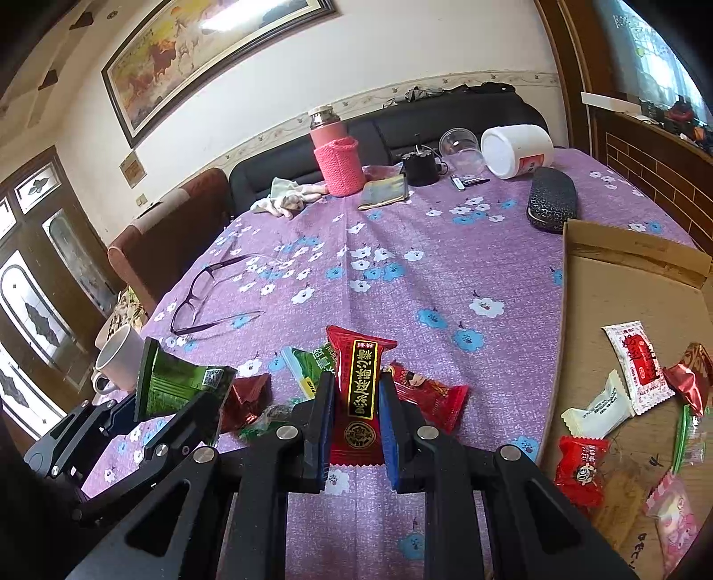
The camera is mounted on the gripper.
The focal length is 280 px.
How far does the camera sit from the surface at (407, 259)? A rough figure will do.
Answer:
It's about 0.28 m away.
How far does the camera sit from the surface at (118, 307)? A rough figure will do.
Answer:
It's about 1.90 m away.
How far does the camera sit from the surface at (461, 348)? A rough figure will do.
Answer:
It's about 0.19 m away.
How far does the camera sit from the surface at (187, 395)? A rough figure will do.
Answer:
It's about 0.13 m away.
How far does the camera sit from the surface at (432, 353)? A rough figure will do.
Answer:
It's about 0.19 m away.
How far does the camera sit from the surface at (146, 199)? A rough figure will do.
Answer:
It's about 1.83 m away.
